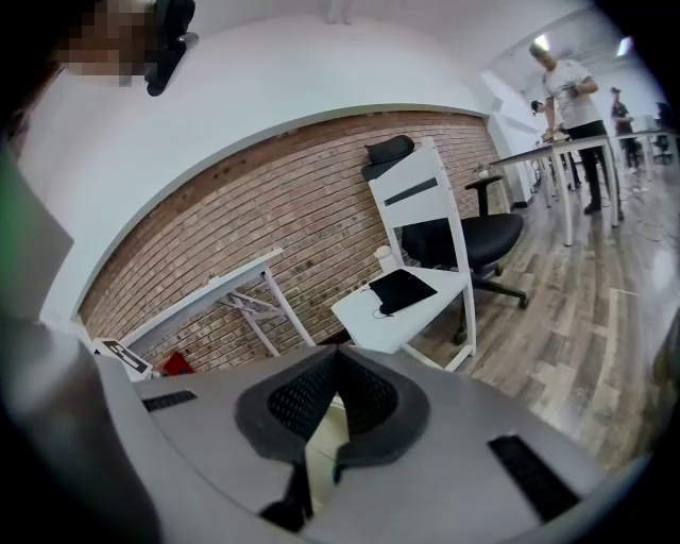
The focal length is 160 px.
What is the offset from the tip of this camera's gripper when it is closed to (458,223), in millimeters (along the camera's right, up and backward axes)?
(345, 179, -292)

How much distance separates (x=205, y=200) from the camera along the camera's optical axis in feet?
2.42

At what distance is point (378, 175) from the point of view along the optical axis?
0.84 meters

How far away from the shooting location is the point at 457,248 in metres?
0.43

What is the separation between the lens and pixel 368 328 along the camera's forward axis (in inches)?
16.67

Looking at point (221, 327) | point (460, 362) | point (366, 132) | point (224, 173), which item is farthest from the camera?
point (366, 132)

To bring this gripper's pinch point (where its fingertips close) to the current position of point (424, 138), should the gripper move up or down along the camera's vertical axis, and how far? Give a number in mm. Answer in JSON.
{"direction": "up", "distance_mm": 411}

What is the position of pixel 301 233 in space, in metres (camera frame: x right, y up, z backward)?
(-0.239, 0.197, -0.909)

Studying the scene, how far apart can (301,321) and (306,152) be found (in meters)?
1.06

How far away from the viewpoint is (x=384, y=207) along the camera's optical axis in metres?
0.67

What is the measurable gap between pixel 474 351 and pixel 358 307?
543mm

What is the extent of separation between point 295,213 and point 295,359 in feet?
3.01

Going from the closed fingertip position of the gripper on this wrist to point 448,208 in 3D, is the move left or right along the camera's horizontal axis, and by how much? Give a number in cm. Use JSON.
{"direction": "right", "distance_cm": 31.3}

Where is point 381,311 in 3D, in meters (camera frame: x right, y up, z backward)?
(0.119, -0.134, -0.461)

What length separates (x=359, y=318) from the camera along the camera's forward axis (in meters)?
0.49

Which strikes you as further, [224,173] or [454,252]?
[224,173]

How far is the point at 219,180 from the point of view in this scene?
743 mm

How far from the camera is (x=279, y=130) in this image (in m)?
0.73

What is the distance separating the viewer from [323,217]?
930 millimetres

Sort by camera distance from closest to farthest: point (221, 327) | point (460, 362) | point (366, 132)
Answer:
1. point (460, 362)
2. point (221, 327)
3. point (366, 132)

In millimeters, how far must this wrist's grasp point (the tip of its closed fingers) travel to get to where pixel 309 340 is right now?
632

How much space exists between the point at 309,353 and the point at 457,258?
52.0 cm

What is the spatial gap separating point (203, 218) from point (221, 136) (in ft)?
1.57

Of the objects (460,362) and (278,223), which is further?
(278,223)

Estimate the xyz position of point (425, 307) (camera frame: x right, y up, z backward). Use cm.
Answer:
(22.1, -10.8, -39.1)

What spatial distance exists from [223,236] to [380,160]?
1034 mm

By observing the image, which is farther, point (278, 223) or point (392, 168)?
point (278, 223)
